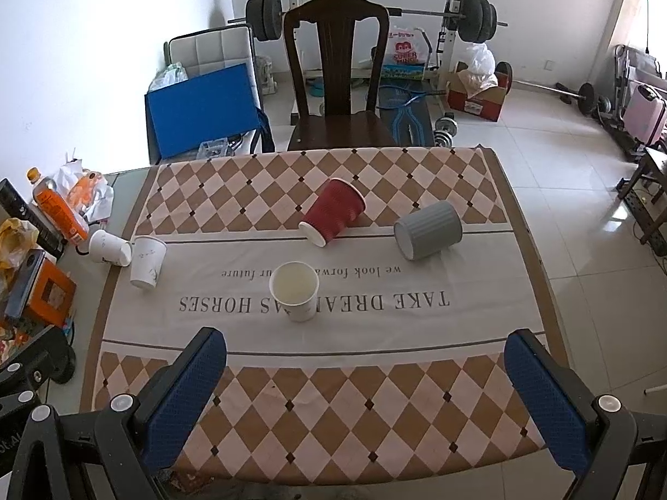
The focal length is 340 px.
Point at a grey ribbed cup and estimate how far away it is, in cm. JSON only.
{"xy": [432, 229], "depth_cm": 56.8}
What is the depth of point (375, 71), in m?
1.313
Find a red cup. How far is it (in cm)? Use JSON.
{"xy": [338, 207], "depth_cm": 60.1}
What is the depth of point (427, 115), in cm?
188.7
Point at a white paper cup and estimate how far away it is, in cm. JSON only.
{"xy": [292, 281], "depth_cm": 49.7}
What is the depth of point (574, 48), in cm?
212.9
